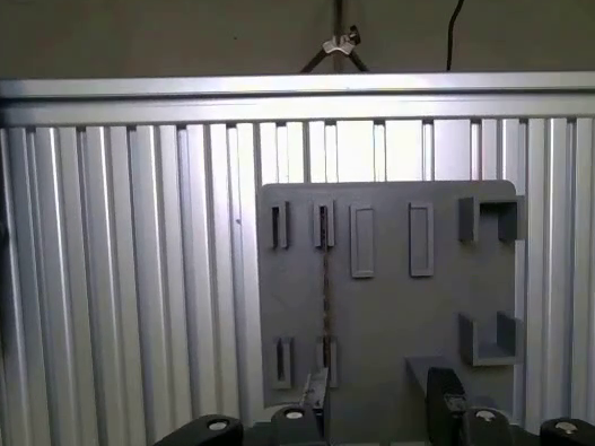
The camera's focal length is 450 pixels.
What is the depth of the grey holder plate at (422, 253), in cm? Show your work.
Actual span ≈ 21.3 cm
Opposite edges: (390, 183), (395, 440)
Span in the image = sqrt((395 - 390)^2 + (440 - 183)^2) = 257 px
Distance from the camera = focal length * actual span / span in the image = 450 * 21.3 / 257 = 37.3 cm
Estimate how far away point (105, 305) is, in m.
0.362
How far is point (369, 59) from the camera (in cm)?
109.9
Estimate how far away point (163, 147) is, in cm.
35.4
